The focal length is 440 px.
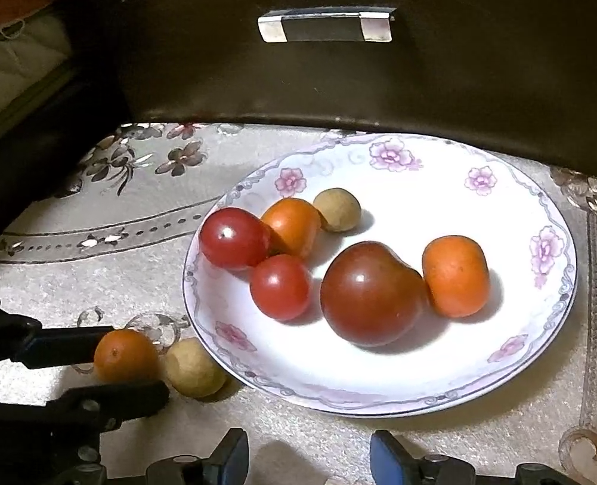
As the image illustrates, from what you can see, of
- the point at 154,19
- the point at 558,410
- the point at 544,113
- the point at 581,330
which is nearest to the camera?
the point at 558,410

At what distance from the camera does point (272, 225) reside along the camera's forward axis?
0.705 ft

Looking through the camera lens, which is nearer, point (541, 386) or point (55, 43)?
point (541, 386)

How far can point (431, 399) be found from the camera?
13.2 centimetres

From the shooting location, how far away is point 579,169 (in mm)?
248

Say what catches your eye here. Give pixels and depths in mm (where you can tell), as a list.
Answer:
- white floral plate (435, 384)
- large dark tomato (372, 294): 160 mm
- tan longan (194, 367): 173 mm
- metal handle (325, 26): 255 mm

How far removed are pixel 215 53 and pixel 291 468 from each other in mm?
298

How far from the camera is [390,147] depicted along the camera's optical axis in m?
0.257

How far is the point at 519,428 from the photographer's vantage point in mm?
145

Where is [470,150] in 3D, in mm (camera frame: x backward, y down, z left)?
(-234, -55, -95)

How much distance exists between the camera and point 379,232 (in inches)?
9.25

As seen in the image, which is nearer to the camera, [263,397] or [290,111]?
[263,397]

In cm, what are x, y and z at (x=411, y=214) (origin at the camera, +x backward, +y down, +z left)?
(-23.9, -1.7, -6.2)

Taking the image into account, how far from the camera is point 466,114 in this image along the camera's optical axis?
269 mm

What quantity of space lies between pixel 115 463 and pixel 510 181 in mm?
237

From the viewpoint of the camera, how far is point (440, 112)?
27.8 centimetres

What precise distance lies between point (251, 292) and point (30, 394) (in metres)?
0.137

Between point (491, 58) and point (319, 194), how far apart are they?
138mm
